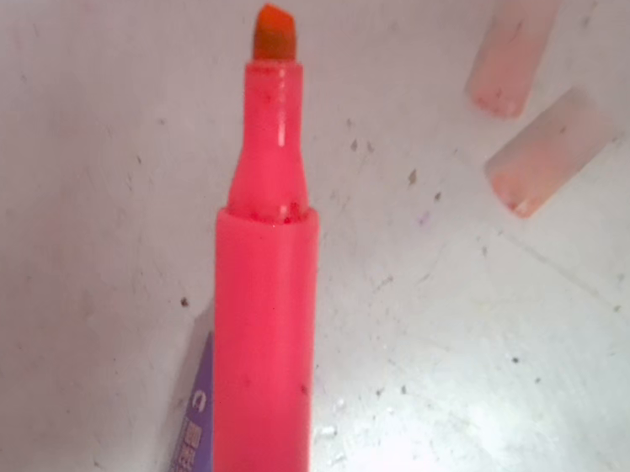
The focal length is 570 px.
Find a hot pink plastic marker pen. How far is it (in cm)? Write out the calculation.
Position in the image: (268, 217)
Endpoints: (215, 360), (311, 363)
Apparent size = sqrt((311 - 215)^2 + (363 - 360)^2) = 96 px
Real size: about 1.4 cm
Distance from the camera = focal length * real size / apparent size = 570 * 1.4 / 96 = 8.3 cm
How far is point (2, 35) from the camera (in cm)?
16.8
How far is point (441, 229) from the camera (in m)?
0.174
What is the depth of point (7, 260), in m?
0.164
